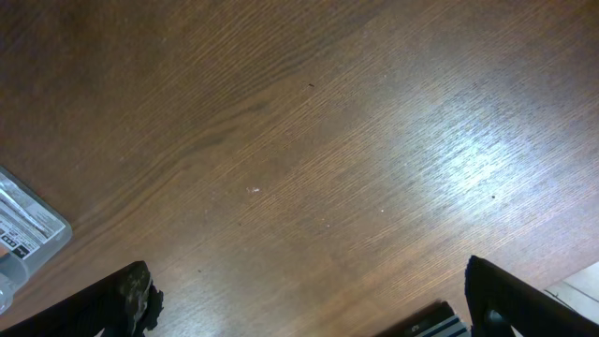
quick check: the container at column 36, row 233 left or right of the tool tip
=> left
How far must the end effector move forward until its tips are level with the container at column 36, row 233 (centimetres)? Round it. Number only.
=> 15
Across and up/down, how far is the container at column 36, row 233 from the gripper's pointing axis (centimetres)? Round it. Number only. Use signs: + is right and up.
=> [-24, -10]
